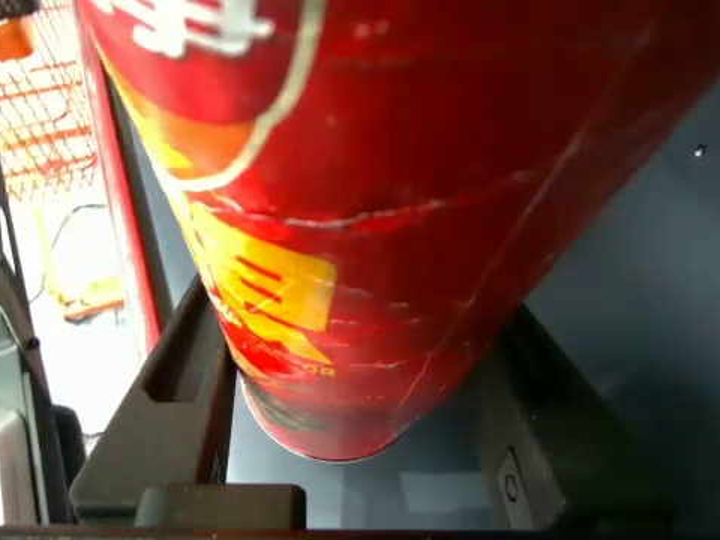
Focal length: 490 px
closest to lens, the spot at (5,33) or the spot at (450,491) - The spot at (450,491)
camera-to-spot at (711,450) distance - 23.1 centimeters
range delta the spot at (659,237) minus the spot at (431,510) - 8.1 centimeters
